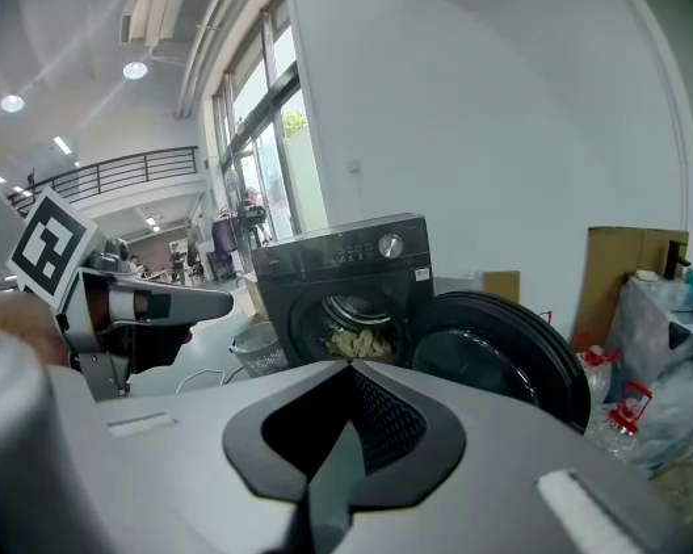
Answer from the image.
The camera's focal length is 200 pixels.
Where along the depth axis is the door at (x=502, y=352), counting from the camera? Its depth is about 26.5 centimeters.
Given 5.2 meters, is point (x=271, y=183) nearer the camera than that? yep
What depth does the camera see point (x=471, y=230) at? Around 93.8 centimeters.
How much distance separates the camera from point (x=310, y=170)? 195.7 centimeters.
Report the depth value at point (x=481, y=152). Looks like 75.2 centimeters.
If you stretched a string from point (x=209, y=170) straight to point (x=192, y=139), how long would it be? Just about 125.8 centimeters.
